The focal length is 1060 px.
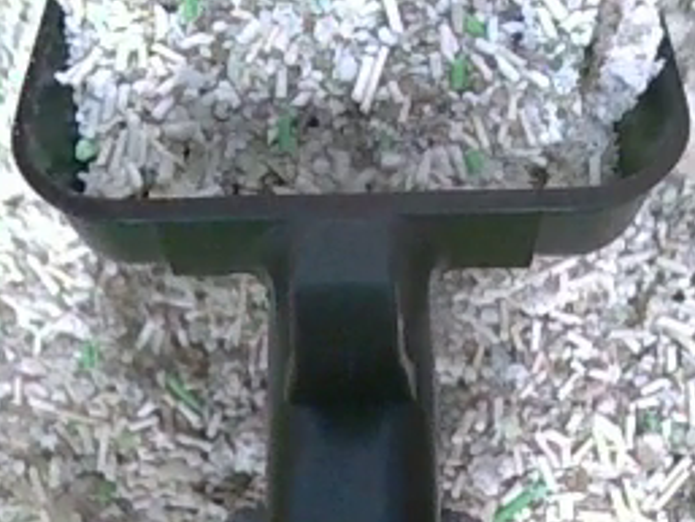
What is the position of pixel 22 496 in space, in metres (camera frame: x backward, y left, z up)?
(-0.209, 0.066, -0.047)

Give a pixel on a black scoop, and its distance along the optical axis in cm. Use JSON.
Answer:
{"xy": [350, 301], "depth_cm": 12.2}

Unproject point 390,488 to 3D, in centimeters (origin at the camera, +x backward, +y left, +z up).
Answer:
(-12.5, -0.5, -2.7)

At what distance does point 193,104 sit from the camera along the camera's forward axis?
0.590ft

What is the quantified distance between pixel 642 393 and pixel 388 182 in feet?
0.195

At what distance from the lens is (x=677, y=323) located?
188 mm

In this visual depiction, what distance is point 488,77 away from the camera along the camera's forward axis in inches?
7.00

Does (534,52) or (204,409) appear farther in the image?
(204,409)

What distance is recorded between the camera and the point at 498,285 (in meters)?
0.193

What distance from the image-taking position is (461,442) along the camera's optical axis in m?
0.186

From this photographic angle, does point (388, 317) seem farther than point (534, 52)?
No

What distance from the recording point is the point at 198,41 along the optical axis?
182 mm

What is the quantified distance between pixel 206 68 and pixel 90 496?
0.280 ft

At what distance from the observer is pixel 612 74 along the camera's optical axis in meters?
0.173

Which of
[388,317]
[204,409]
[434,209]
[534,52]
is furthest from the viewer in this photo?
[204,409]

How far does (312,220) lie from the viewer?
5.80 inches

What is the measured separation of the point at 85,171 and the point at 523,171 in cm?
7.1

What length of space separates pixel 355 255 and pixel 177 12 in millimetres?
76
